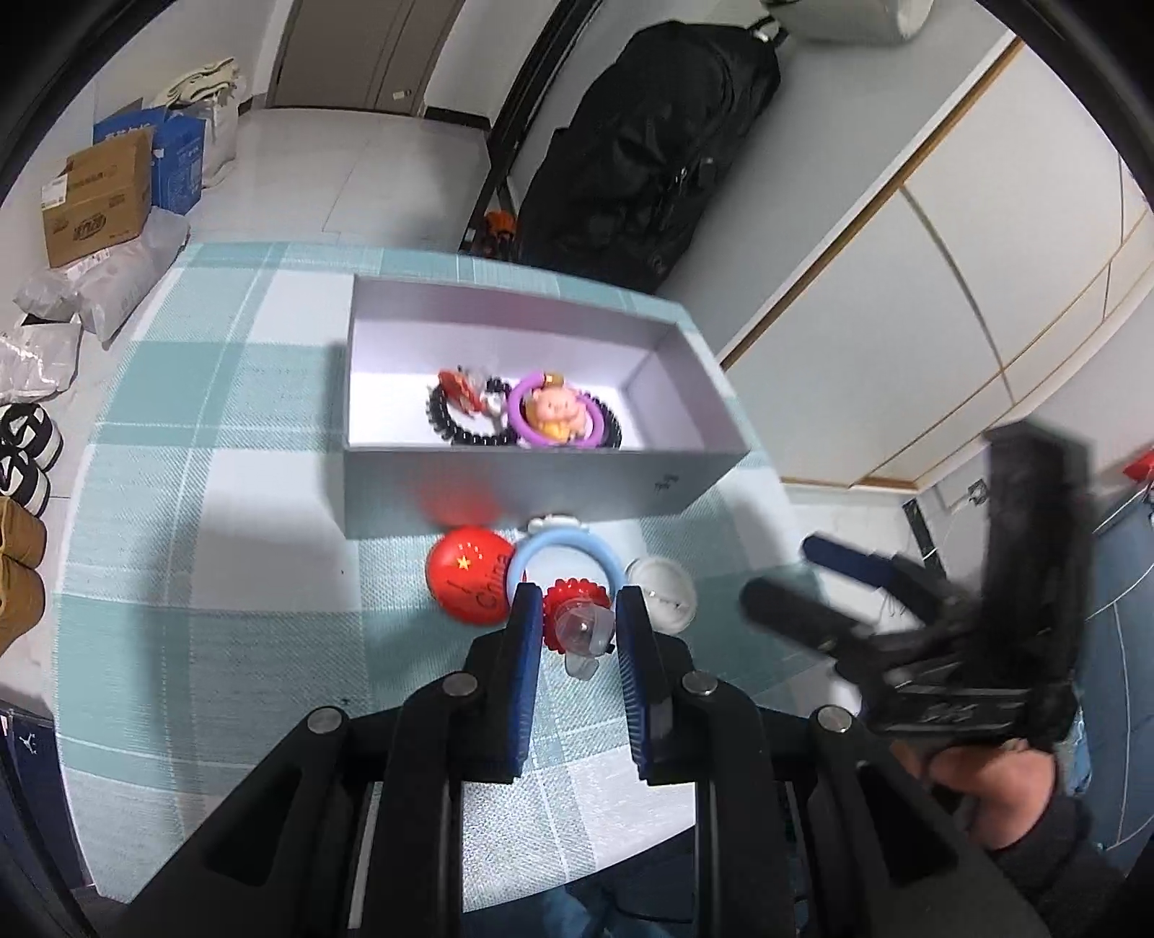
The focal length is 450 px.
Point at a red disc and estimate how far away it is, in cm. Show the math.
Pixel: (467, 568)
Edge pixels: (426, 572), (505, 578)
Span in pixels = √((505 − 426)² + (578 − 572)²) = 79 px
Physical span ≈ 3.2 cm
Distance from the camera = focal length × physical span / span in pixels = 450 × 3.2 / 79 = 18.2 cm
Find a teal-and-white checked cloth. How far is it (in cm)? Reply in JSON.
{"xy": [218, 604], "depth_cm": 12.4}
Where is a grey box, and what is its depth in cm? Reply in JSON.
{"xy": [406, 483], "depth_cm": 14.4}
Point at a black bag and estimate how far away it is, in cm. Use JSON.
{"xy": [619, 193], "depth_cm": 41.5}
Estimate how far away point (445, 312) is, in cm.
19.5
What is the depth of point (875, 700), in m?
0.096
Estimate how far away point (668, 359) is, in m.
0.255
